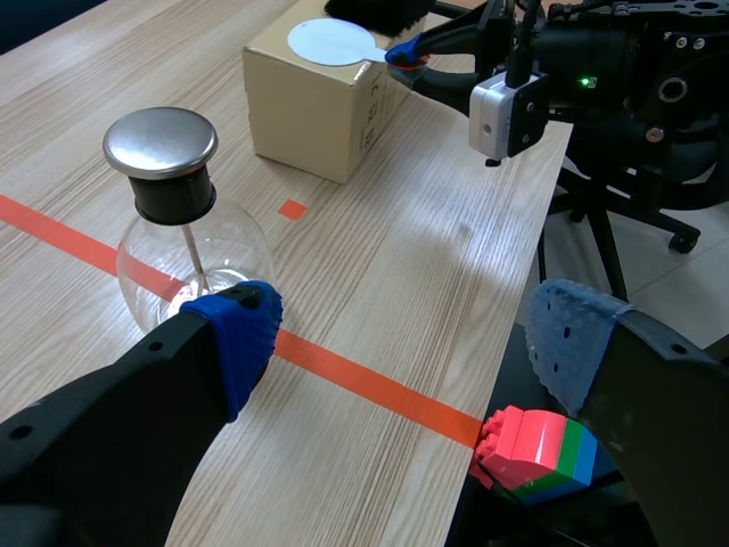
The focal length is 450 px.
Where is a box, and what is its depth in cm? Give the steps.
Position in the image: (317, 116)
Edges: (255, 38), (363, 155)
Size in the image = √((363 - 255)² + (155 - 38)²) = 159 px
Real size ≈ 13.1 cm
Depth = focal length · real size / size in the image = 450 · 13.1 / 159 = 37.1 cm
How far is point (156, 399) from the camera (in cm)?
8.1
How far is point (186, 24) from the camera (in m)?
0.546
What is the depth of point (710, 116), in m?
0.250
